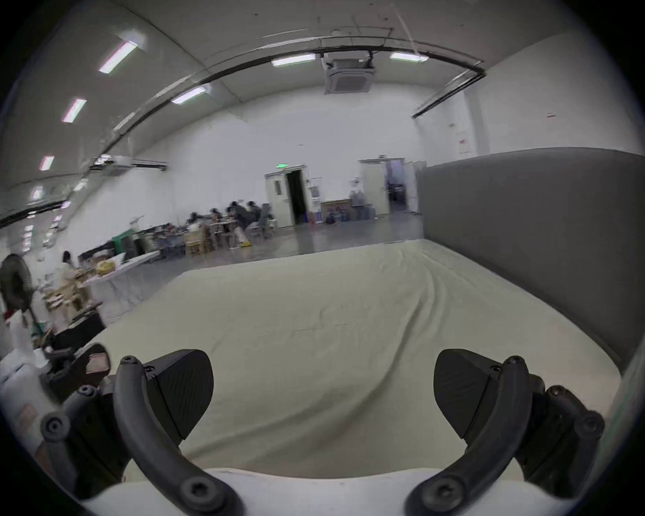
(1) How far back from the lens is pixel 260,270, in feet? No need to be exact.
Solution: Roughly 4 feet.
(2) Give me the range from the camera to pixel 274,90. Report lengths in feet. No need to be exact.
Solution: Roughly 18 feet.
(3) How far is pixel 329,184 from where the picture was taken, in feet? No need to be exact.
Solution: Roughly 23 feet.
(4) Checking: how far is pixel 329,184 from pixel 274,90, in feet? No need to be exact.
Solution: Roughly 14 feet.
